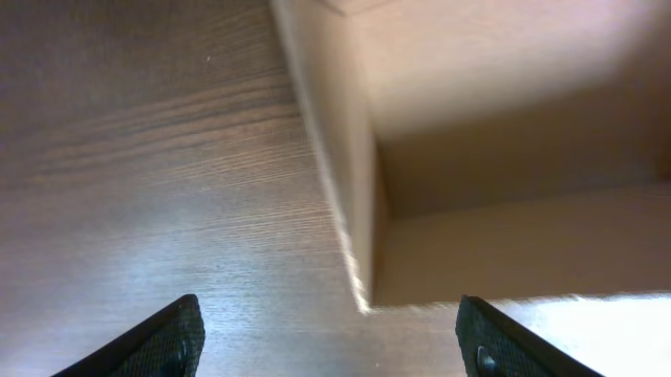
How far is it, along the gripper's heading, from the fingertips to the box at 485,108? 12.9 cm
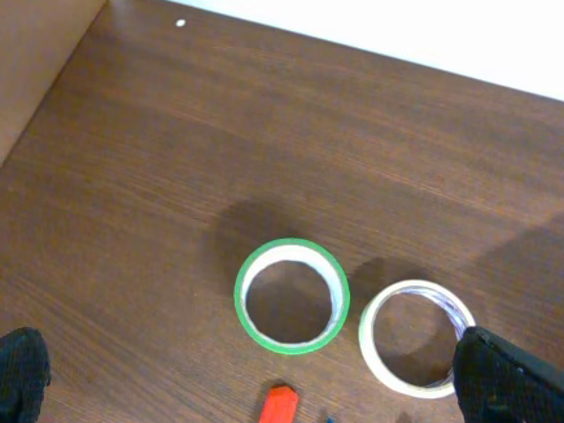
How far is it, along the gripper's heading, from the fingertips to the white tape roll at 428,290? 21.5 cm
